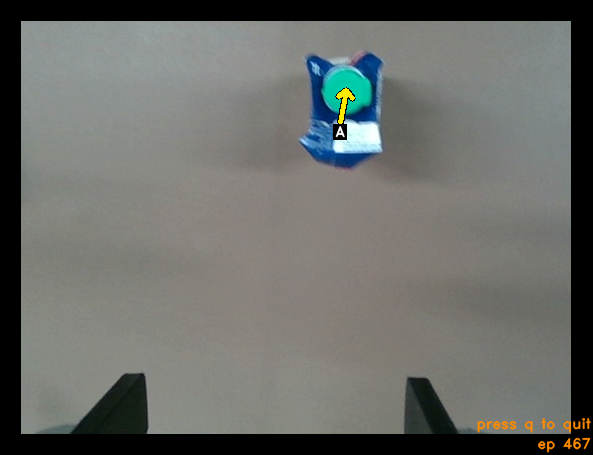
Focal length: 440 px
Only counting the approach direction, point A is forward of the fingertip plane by 0.173 m.
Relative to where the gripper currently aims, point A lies 0.039 m right and 0.139 m up.
